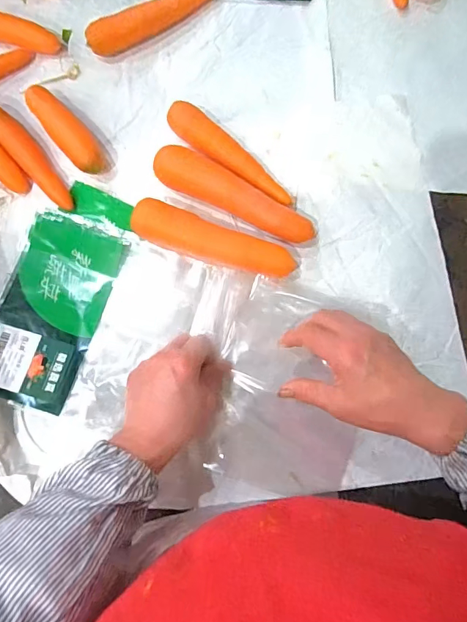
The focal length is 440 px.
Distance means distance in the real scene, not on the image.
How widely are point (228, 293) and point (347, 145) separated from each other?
20.6cm

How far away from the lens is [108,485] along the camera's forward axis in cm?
32.2

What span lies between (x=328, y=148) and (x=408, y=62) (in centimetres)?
13.8

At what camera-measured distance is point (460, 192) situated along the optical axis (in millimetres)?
469

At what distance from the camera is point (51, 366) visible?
1.472 feet

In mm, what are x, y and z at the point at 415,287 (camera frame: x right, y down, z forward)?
(188, -24, 455)

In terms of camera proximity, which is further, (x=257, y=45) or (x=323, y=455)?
(x=257, y=45)

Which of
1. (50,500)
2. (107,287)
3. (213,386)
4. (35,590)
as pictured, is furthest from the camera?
(107,287)

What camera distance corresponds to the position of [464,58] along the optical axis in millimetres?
491

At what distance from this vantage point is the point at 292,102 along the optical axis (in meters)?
0.490

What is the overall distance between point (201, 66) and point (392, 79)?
213 mm

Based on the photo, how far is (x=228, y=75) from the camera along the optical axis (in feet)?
1.631

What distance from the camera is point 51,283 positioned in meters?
0.466

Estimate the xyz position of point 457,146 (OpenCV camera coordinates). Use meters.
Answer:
(0.242, -0.179, 0.478)

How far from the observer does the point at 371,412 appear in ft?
1.138

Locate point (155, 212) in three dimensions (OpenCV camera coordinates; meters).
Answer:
(-0.077, -0.098, 0.440)

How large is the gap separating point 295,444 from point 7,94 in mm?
486

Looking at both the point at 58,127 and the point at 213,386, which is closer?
the point at 213,386

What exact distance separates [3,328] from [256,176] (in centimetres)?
30.2

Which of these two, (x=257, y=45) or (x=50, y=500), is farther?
(x=257, y=45)

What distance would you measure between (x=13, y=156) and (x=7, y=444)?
0.303 meters

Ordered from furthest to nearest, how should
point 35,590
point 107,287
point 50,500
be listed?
1. point 107,287
2. point 50,500
3. point 35,590

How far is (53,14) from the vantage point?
51.0 centimetres
